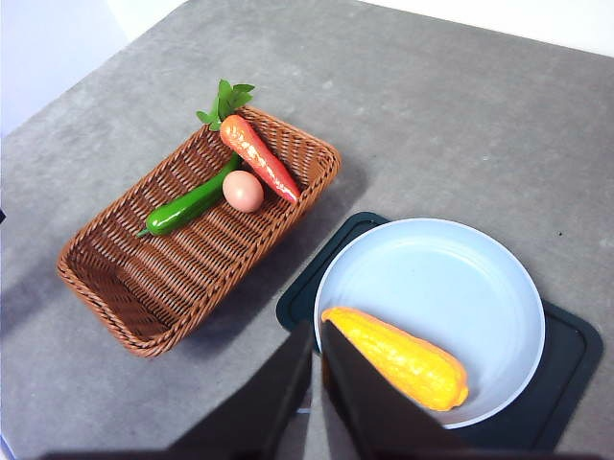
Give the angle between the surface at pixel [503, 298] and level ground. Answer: 27°
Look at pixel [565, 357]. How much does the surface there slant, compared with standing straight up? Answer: 88°
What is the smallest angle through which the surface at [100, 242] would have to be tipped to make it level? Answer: 75°
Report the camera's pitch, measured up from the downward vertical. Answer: 36°
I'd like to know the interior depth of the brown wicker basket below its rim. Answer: 5.4 centimeters
